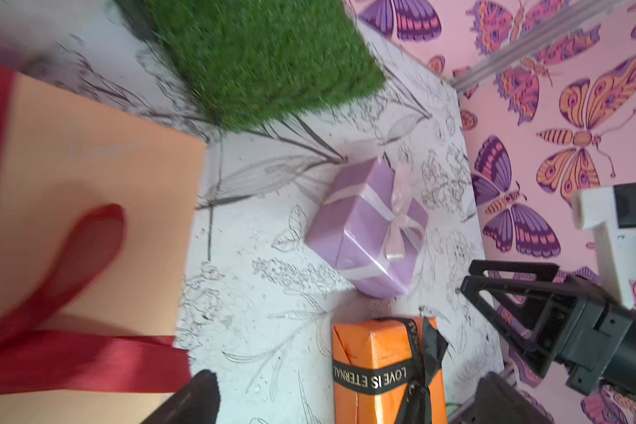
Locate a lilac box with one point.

(362,224)

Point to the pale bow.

(396,224)

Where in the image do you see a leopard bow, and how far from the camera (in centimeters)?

There isn't a leopard bow in this view.

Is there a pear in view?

no

